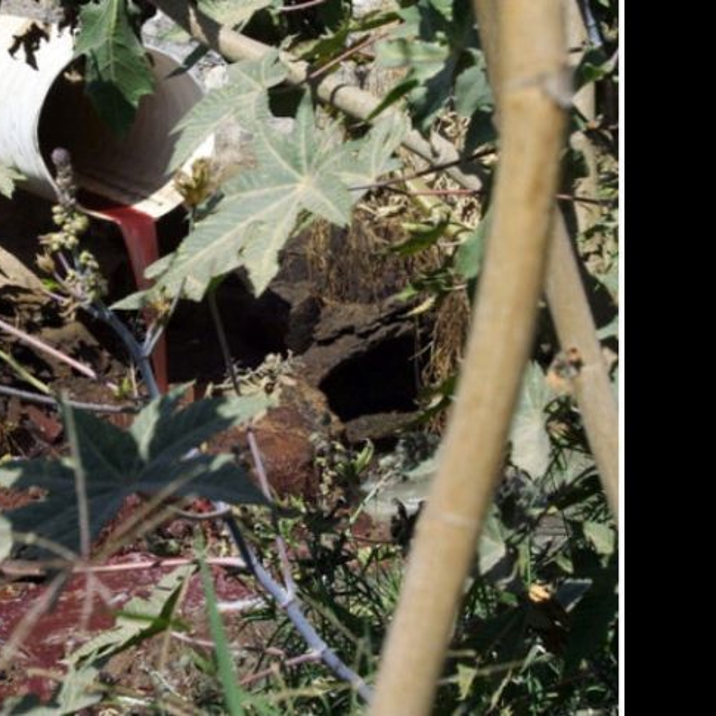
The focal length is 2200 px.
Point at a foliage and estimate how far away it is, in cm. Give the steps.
Location: (273, 198)
Edges: (117, 304), (397, 118)
Size in the image = sqrt((397 - 117)^2 + (304 - 118)^2) = 336 px
Physical size ≈ 37.3 cm
Depth = focal length * physical size / size in the image = 2200 * 37.3 / 336 = 244.2 cm
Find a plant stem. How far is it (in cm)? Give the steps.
Location: (251, 437)
Edges: (210, 290), (293, 597)
Size in the image = sqrt((293 - 210)^2 + (597 - 290)^2) = 318 px
Physical size ≈ 36.7 cm
Depth = focal length * physical size / size in the image = 2200 * 36.7 / 318 = 253.9 cm
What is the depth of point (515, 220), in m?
1.738
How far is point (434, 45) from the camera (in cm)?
238.1
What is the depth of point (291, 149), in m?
2.463
